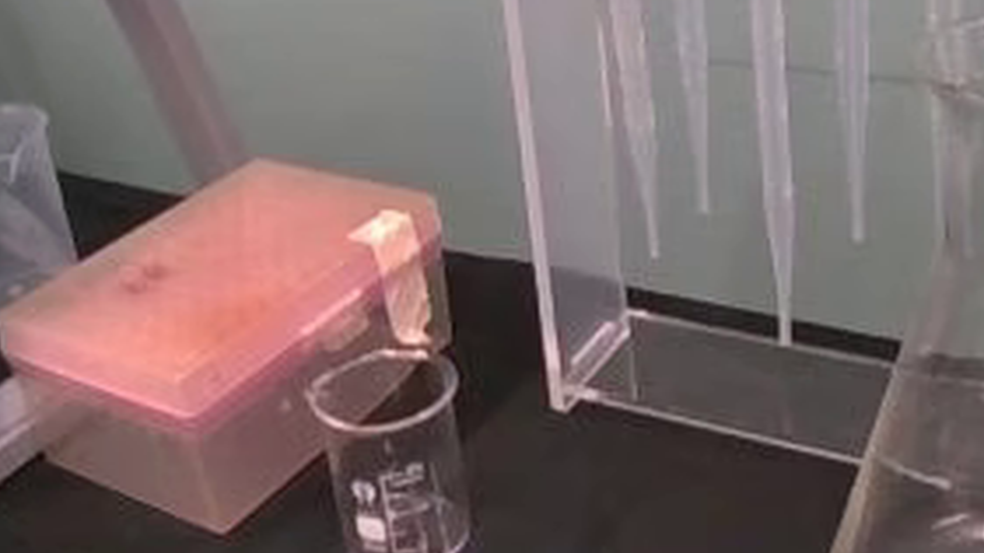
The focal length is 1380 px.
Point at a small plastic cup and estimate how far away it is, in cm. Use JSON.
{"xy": [379, 407], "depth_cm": 37.8}
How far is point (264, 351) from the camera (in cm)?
39.1
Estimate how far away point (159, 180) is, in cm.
100.9
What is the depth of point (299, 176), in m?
0.47
